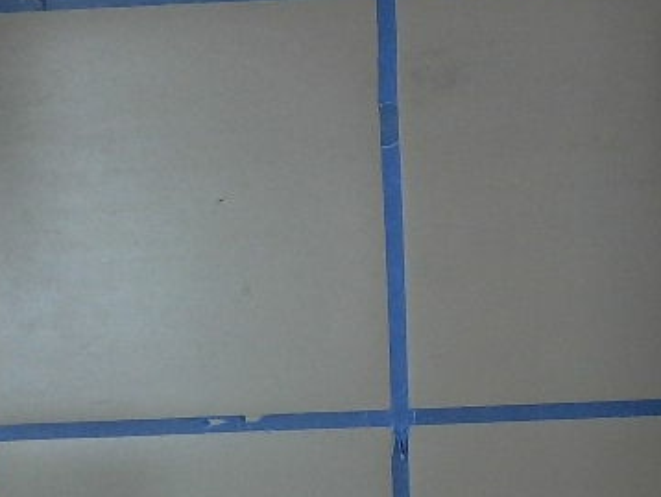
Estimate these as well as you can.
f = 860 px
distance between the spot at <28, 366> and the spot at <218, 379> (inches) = 4.3
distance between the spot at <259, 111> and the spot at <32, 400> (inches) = 8.4
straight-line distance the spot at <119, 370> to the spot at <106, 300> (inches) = 1.6
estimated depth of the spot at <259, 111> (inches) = 18.1
